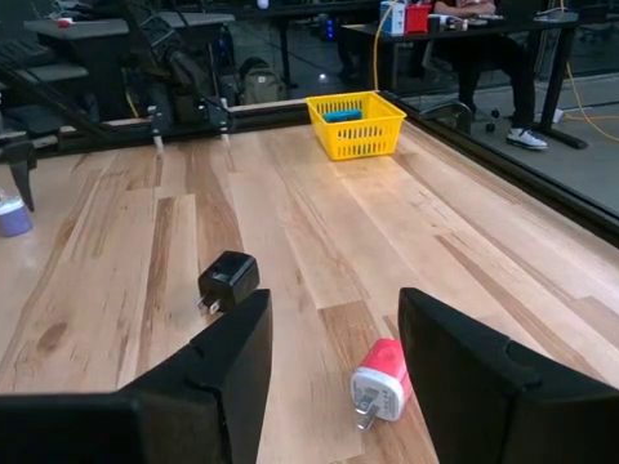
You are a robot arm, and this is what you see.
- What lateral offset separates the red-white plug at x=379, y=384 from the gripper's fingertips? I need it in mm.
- right by 31 mm
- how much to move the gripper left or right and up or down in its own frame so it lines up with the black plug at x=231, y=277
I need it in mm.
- left by 63 mm / down by 85 mm
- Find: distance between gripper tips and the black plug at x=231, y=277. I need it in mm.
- approx. 213 mm
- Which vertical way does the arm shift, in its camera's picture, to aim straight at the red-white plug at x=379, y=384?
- down
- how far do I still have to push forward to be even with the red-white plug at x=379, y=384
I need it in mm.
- approx. 82 mm
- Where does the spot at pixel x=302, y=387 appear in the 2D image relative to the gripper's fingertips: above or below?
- below
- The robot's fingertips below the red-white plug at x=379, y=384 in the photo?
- no
